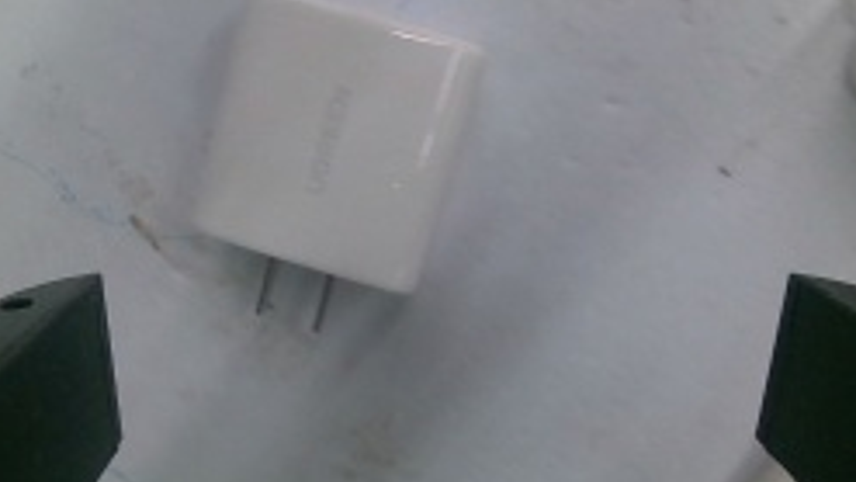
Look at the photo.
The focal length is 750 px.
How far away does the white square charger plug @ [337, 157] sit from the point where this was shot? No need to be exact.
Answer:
6 inches.
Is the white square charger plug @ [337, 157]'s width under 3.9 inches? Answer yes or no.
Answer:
Yes.
